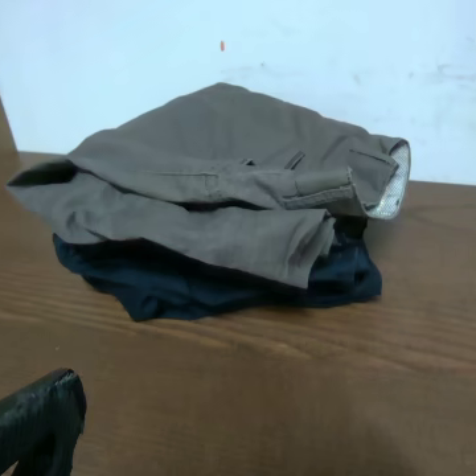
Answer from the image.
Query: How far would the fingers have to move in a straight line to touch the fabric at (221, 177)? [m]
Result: 0.213 meters away.
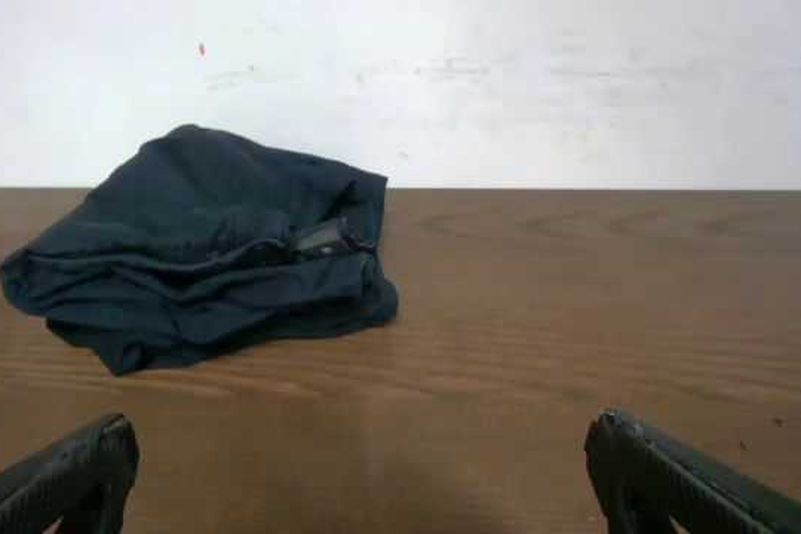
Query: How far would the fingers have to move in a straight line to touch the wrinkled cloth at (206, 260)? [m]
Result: 0.248 meters away.
